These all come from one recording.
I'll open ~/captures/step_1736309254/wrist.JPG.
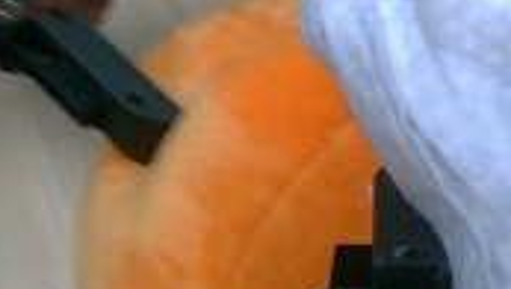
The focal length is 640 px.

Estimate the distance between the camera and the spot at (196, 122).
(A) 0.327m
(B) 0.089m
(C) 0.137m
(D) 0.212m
C
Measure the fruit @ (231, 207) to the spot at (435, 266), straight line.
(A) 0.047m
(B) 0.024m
A
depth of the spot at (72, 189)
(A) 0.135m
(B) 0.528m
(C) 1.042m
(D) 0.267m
D
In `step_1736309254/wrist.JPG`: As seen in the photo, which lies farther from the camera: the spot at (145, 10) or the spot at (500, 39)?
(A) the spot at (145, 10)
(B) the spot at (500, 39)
A
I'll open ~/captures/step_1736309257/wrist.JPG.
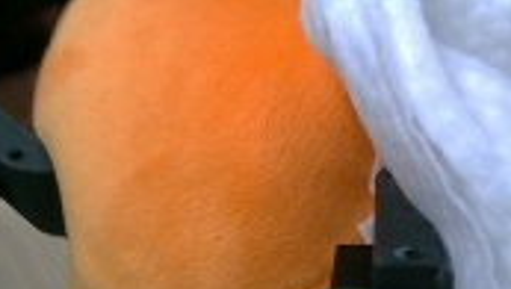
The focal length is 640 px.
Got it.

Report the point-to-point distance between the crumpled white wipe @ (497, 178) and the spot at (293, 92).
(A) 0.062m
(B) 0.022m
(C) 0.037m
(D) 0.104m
A
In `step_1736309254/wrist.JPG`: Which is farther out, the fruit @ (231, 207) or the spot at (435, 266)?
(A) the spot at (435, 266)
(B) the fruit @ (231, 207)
B
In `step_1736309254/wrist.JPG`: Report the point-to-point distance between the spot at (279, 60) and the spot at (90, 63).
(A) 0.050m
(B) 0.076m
A
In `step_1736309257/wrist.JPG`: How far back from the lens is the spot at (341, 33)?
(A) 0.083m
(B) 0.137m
A
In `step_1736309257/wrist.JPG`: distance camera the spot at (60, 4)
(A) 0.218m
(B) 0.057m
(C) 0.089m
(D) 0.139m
A
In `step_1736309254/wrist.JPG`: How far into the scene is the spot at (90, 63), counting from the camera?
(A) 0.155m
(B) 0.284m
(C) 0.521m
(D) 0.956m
A
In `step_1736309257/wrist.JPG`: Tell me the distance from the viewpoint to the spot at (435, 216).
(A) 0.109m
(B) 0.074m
B
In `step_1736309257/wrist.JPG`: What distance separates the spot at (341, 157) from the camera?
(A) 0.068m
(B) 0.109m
B
